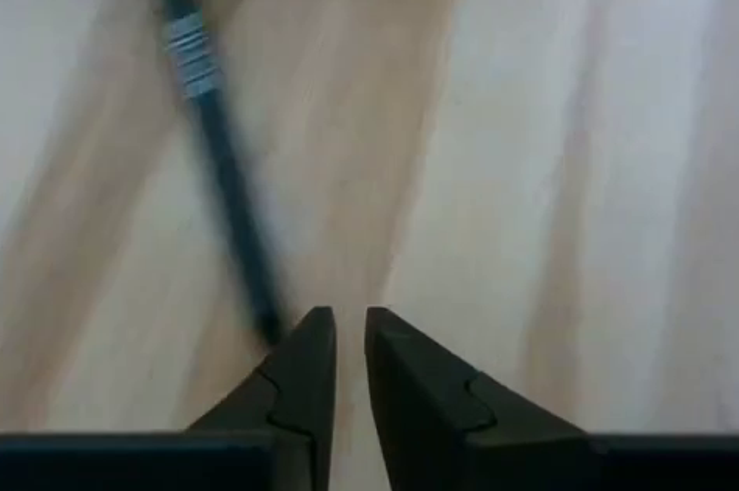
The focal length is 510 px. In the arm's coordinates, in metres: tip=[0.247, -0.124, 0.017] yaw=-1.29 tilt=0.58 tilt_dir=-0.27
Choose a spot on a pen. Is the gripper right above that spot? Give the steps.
Pen: pixel (217, 159)
Where the gripper would land: (325, 326)
Gap right in the image ≈ -0.028 m
Gap up in the image ≈ 0.040 m
Image right, in the arm's axes = (cos(yaw), sin(yaw)) = (cos(-1.29), sin(-1.29)) = (0.277, -0.961)
Image up, in the arm's axes = (-sin(yaw), cos(yaw)) = (0.961, 0.277)
Move = gap right · image right + gap up · image up = -0.028 · (0.277, -0.961) + 0.040 · (0.961, 0.277) = (0.031, 0.038) m
New position = tip + move = (0.247, -0.124) + (0.031, 0.038) = (0.278, -0.086) m
Length of the move = √(0.031² + 0.038²) = 0.049 m
Lined up (within 0.02 m)? 0.049 ≥ 0.02, so no
